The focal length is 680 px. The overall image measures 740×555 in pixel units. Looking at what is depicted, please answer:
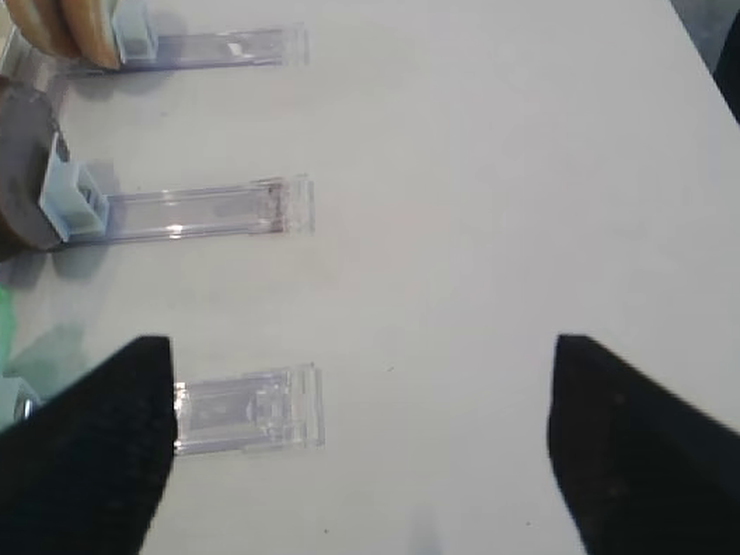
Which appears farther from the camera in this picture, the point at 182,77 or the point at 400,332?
the point at 182,77

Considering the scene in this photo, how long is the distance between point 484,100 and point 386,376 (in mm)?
212

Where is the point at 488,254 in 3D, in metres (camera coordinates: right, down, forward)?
(0.066, -0.013, 0.383)

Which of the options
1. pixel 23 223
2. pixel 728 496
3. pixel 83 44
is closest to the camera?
pixel 728 496

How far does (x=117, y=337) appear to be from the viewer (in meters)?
0.36

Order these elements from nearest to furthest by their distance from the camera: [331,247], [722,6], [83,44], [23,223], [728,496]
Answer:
[728,496] < [23,223] < [331,247] < [83,44] < [722,6]

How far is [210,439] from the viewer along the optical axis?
0.33 meters

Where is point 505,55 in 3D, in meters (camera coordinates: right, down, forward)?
(0.096, -0.157, 0.478)

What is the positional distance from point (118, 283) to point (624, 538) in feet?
1.08

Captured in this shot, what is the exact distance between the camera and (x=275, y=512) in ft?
1.01

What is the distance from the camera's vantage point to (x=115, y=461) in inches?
3.83

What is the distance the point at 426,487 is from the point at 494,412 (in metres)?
0.05

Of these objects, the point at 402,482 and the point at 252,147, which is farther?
the point at 252,147

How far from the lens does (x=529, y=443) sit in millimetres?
324

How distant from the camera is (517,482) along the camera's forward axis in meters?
0.31

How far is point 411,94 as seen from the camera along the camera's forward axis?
457 millimetres

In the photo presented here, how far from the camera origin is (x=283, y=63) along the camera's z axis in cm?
47.6

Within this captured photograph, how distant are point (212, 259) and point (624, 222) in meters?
0.24

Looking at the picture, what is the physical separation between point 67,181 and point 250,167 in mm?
106

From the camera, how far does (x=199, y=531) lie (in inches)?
12.00

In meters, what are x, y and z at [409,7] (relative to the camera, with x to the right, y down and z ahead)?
(0.030, -0.205, 0.511)

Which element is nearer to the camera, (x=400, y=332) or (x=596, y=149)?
(x=400, y=332)

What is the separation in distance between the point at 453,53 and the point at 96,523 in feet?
1.45
